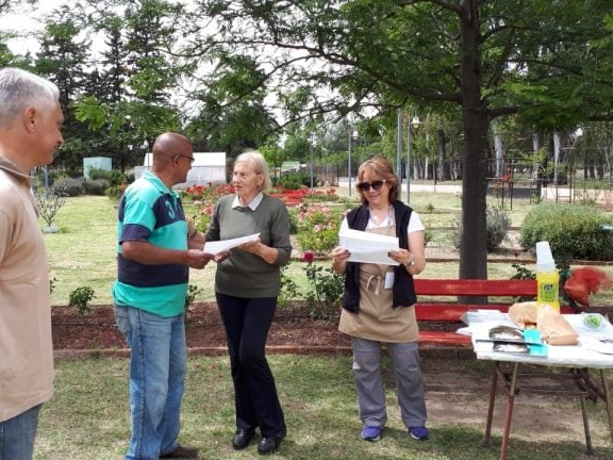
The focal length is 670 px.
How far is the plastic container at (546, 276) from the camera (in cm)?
376.8
